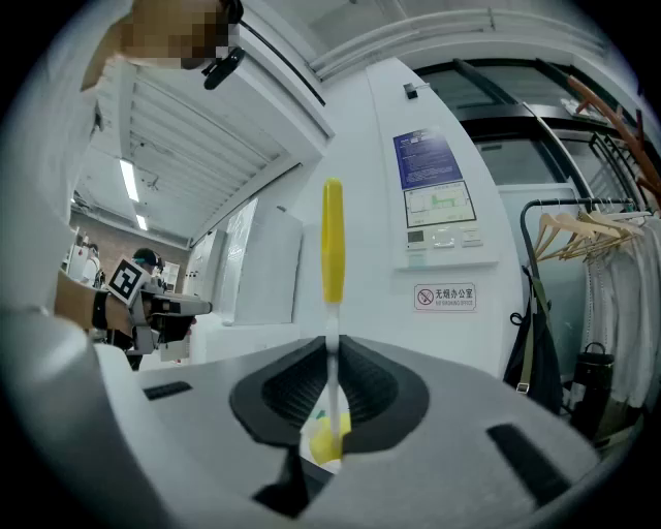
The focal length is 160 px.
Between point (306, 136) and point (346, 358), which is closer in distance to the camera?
point (346, 358)

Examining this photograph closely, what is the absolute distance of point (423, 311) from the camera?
0.576 metres

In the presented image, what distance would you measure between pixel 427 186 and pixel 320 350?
836 millimetres

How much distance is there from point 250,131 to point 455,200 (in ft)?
6.215

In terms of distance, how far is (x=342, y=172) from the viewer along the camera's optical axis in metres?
1.061

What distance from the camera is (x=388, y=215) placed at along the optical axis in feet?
2.544

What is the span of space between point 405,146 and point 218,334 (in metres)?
1.357

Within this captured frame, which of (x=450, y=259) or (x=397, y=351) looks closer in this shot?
(x=397, y=351)

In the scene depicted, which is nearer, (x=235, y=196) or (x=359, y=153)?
(x=359, y=153)

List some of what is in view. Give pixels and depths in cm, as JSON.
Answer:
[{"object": "brush", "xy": [332, 243], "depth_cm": 10.9}]

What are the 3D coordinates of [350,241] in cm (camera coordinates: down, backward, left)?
(-10.9, -86.4, -10.0)

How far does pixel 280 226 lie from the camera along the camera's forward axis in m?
0.915

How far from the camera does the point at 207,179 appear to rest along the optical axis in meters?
1.785

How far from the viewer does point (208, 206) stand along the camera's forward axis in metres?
2.400

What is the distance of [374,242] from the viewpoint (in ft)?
2.572

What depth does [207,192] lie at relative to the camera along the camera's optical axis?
81.22 inches

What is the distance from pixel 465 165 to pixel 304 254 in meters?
1.050

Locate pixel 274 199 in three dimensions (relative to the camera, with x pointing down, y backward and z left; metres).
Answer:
(-0.634, -1.513, 0.611)
